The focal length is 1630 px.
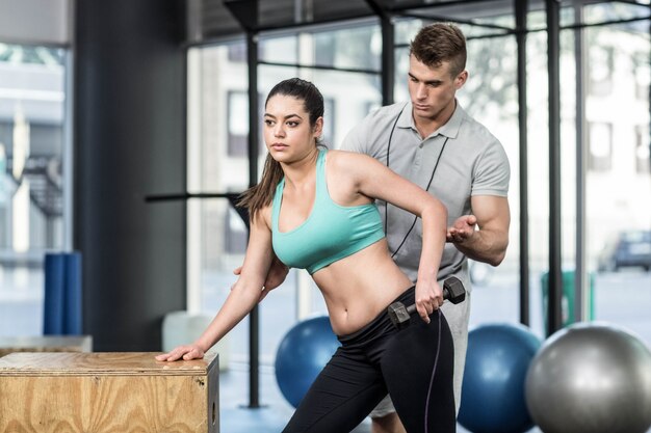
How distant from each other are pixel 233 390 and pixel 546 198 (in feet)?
7.72

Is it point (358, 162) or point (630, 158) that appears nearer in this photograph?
point (358, 162)

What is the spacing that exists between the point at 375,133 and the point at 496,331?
3426 millimetres

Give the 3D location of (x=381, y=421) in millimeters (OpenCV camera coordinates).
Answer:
(154, 568, 4521)

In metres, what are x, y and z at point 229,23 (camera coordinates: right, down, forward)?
(-0.70, -1.41, 11.92)

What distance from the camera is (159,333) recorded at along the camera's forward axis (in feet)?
38.7

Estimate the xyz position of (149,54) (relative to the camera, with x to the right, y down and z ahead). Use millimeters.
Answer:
(-1249, -1150, 11558)

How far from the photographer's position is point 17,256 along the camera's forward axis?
1190 centimetres

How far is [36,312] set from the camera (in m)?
12.1

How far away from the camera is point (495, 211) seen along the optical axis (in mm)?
4183

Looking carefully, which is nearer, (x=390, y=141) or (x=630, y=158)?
(x=390, y=141)

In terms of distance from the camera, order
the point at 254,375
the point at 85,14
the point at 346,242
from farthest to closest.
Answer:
the point at 85,14 > the point at 254,375 > the point at 346,242

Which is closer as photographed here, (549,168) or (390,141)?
(390,141)

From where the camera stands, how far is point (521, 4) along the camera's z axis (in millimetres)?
8260

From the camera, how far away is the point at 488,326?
25.6 feet

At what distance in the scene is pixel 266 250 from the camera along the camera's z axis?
4.13 m

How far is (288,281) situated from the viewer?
1234 cm

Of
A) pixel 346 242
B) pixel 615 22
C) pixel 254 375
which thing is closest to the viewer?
pixel 346 242

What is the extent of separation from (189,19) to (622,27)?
144 inches

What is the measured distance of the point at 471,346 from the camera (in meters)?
7.64

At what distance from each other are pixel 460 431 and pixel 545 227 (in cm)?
284

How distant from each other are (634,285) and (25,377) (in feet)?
22.0

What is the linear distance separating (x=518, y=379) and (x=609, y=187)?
283 cm
